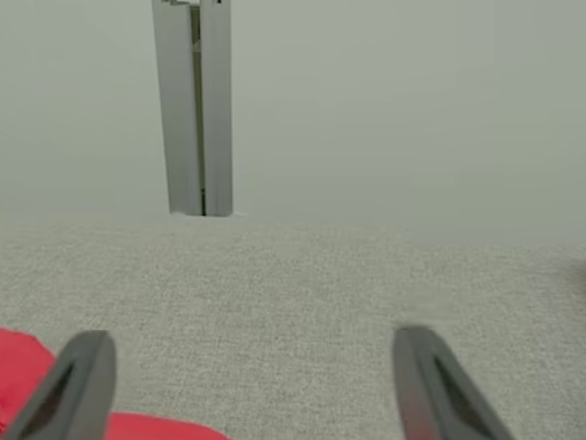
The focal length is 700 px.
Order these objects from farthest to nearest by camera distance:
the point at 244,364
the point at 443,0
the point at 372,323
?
the point at 443,0 → the point at 372,323 → the point at 244,364

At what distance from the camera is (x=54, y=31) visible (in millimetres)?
730

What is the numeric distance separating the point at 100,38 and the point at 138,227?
34.7 centimetres

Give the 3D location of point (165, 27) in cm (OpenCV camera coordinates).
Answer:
(-13.1, -19.6, 72.5)

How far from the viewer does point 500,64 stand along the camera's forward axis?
0.722 m

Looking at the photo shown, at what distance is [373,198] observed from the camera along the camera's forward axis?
0.790 metres

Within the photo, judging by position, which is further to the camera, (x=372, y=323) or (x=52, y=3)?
(x=52, y=3)

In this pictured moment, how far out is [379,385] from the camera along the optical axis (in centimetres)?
30.5

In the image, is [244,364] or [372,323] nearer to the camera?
[244,364]

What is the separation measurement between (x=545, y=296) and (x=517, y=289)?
0.015 meters

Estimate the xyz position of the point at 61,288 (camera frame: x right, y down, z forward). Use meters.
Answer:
(-0.128, 0.037, 0.372)

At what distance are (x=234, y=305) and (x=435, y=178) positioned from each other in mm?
461

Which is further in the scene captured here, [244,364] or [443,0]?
[443,0]

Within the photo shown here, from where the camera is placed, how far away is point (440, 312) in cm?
36.5

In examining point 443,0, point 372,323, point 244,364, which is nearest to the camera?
point 244,364

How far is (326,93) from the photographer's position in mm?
746

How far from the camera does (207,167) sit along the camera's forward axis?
0.788m

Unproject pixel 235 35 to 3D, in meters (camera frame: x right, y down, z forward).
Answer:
(-0.059, -0.186, 0.727)

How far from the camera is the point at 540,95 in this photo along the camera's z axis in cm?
73.3

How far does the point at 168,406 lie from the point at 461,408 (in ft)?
0.706

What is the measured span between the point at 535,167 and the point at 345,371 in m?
0.519

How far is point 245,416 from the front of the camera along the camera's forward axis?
11.06 inches

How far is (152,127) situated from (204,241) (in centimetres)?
36.7
